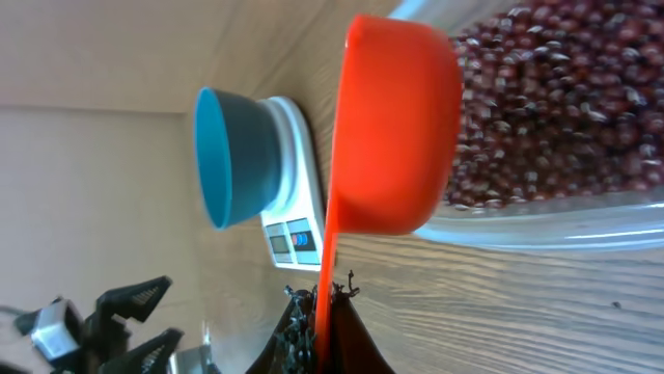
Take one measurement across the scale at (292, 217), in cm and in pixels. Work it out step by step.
Actual size: about 21.2 cm
Opposite edges: (288, 98), (293, 268)
Size in the image = sqrt((293 - 288)^2 + (268 - 98)^2) = 170 px
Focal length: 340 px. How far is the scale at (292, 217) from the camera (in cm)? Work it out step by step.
Distance = focal length * actual size / size in the image = 340 * 21.2 / 170 = 42.4 cm
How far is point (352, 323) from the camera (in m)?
0.072
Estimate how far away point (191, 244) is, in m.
1.103
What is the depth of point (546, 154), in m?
0.148
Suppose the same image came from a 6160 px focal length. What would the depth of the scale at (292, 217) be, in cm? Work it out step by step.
Distance = focal length * actual size / size in the image = 6160 * 21.2 / 170 = 768.2 cm
